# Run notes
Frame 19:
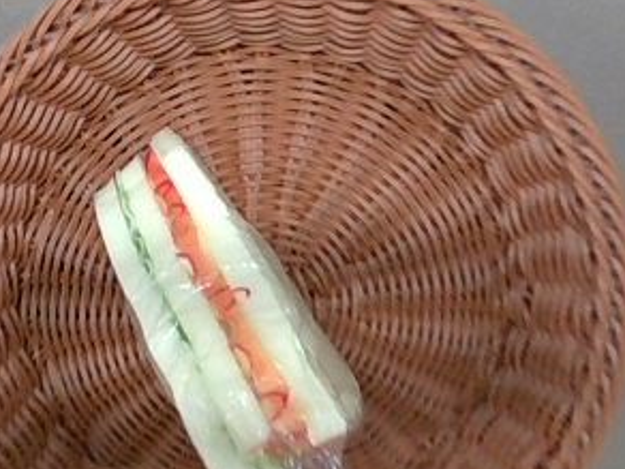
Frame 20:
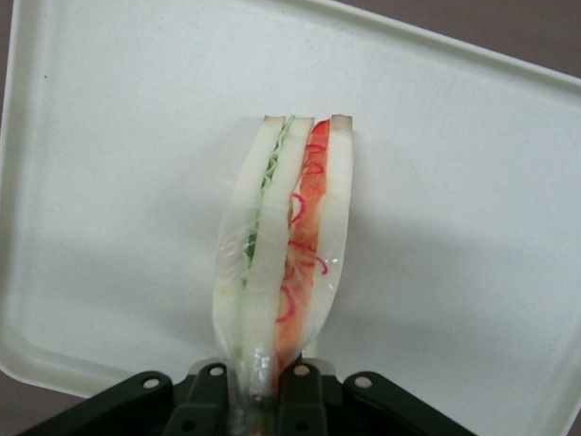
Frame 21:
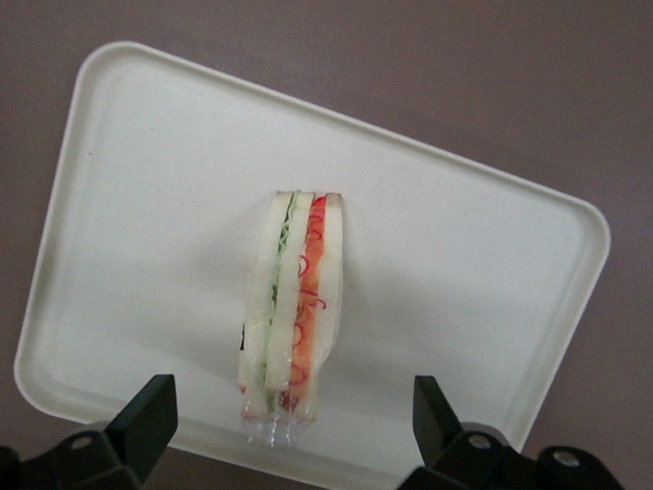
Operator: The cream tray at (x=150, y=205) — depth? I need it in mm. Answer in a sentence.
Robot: Measured from the camera, the cream tray at (x=150, y=205) is 280 mm away.
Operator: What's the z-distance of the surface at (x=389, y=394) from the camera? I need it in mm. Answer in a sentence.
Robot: The surface at (x=389, y=394) is at a depth of 306 mm.
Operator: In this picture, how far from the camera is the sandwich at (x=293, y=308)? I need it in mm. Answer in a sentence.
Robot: The distance between the lens and the sandwich at (x=293, y=308) is 219 mm.
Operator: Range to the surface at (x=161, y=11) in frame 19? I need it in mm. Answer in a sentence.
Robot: The camera is separated from the surface at (x=161, y=11) in frame 19 by 318 mm.
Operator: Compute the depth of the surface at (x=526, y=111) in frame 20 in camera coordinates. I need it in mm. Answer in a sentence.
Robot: From where the picture was taken, the surface at (x=526, y=111) in frame 20 is about 205 mm away.
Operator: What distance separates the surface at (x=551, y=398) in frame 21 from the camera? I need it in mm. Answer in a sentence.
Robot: Along the camera's viewing axis, the surface at (x=551, y=398) in frame 21 is 313 mm out.
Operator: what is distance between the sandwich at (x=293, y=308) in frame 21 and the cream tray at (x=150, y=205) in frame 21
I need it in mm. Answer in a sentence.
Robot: The 3D distance between the sandwich at (x=293, y=308) in frame 21 and the cream tray at (x=150, y=205) in frame 21 comes to 136 mm.
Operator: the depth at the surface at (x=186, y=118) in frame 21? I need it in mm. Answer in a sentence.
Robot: Along the camera's viewing axis, the surface at (x=186, y=118) in frame 21 is 272 mm out.
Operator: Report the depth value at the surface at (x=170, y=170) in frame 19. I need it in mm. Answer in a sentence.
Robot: In camera coordinates, the surface at (x=170, y=170) in frame 19 has a depth of 323 mm.
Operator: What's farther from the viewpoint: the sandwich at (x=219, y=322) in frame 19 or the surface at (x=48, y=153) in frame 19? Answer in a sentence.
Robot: Of the two, the sandwich at (x=219, y=322) in frame 19 and the surface at (x=48, y=153) in frame 19, the farther is the surface at (x=48, y=153) in frame 19.
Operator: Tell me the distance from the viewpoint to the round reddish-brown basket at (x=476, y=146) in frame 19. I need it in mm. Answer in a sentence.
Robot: Along the camera's viewing axis, the round reddish-brown basket at (x=476, y=146) in frame 19 is 363 mm out.
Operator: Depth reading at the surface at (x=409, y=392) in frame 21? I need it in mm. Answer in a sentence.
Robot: The z-distance from the camera to the surface at (x=409, y=392) in frame 21 is 306 mm.
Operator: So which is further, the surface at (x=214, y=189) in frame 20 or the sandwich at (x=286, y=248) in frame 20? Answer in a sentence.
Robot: Of the two, the surface at (x=214, y=189) in frame 20 and the sandwich at (x=286, y=248) in frame 20, the farther is the surface at (x=214, y=189) in frame 20.
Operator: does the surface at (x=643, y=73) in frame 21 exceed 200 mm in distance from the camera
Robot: yes
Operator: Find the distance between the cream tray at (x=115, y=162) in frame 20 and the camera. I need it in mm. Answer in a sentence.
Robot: From the lens, the cream tray at (x=115, y=162) in frame 20 is about 219 mm away.
